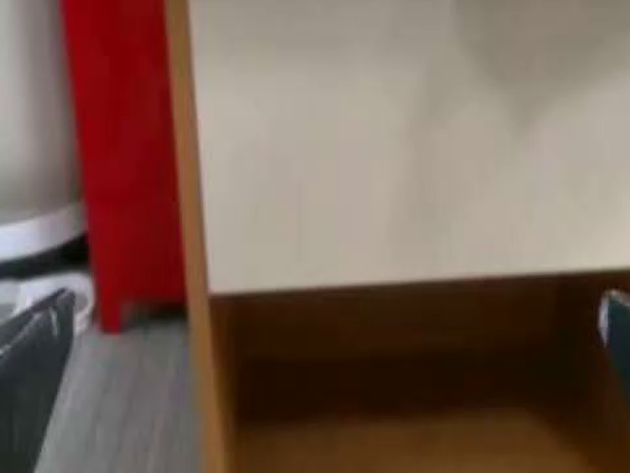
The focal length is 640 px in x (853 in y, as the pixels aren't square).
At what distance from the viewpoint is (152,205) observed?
87.0cm

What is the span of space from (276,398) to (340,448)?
0.090 m

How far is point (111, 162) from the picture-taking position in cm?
84.5

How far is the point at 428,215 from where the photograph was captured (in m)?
0.373

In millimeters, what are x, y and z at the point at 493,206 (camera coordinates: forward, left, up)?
(375, -102, 12)

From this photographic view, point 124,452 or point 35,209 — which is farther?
point 35,209

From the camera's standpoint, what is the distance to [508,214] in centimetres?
37.8

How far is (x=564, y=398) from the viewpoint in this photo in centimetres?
67.1

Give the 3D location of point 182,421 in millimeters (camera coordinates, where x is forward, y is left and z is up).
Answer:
(757, 162, -169)

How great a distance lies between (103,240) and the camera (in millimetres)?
876

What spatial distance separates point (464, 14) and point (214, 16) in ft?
0.419

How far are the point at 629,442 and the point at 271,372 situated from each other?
0.359 m

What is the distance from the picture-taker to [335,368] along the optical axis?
708 mm

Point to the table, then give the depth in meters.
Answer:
(510, 102), 0.355 meters

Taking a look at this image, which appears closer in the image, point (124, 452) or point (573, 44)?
point (573, 44)

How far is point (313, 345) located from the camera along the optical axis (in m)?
0.728

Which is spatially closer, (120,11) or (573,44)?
(573,44)

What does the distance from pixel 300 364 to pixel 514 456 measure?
240mm
